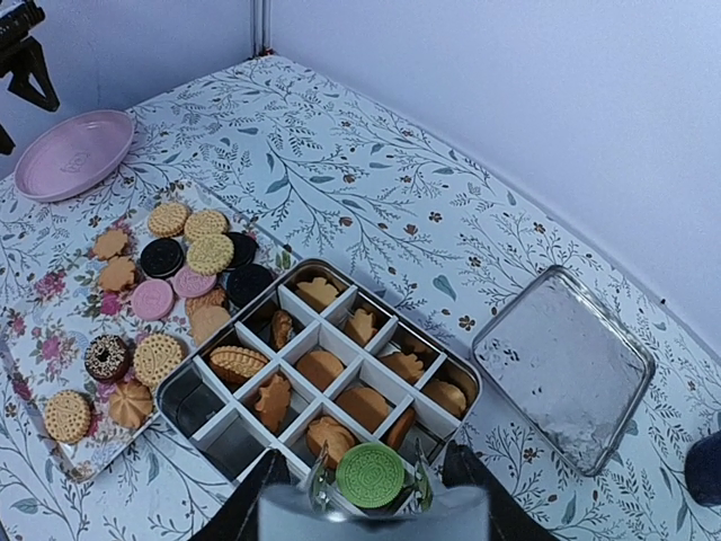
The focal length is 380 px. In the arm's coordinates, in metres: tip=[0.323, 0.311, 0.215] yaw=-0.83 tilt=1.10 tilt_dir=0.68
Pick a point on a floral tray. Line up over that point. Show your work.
Floral tray: pixel (51, 326)
Going straight down, the gripper lands at: (333, 501)
Gap right in the picture ≈ -0.291 m
Gap up in the picture ≈ 0.123 m
Picture right, in the arm's axes = (cos(yaw), sin(yaw)) = (cos(-0.83), sin(-0.83)) = (0.675, -0.738)
Picture up, in the arm's axes = (-sin(yaw), cos(yaw)) = (0.738, 0.675)
Move = gap right * picture right + gap up * picture up = -0.291 * (0.675, -0.738) + 0.123 * (0.738, 0.675) = (-0.106, 0.298) m
New position = tip + move = (0.323, 0.311) + (-0.106, 0.298) = (0.217, 0.609) m
Distance to move = sqrt((-0.106)^2 + 0.298^2) = 0.316 m
Lined up before the move (within 0.02 m)? 0.316 >= 0.02, so no
